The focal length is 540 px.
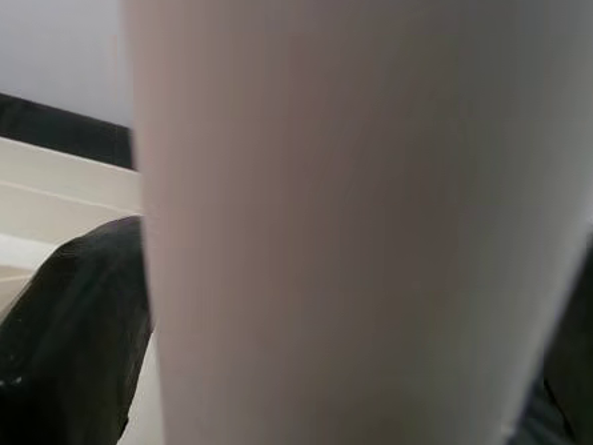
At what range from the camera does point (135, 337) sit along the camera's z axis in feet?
0.244

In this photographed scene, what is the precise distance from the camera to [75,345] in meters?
0.064

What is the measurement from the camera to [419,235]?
46 millimetres

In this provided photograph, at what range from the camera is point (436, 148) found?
0.138ft

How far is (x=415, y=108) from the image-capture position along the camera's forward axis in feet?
0.132

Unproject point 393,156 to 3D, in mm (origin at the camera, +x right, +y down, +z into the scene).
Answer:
(8, -5, 42)

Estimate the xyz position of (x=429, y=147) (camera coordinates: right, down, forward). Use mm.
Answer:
(10, -6, 42)

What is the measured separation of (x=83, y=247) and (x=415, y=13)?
55mm

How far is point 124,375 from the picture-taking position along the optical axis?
73 millimetres

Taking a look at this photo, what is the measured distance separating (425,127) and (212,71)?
0.018 metres

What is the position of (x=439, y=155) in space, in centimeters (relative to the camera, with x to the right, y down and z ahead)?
(1.1, -0.5, 4.2)

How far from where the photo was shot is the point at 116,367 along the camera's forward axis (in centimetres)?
7.1

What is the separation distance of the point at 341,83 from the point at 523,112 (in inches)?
0.65

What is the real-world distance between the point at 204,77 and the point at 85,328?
0.122ft

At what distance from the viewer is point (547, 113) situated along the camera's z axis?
0.049 m

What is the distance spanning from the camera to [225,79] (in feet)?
0.140
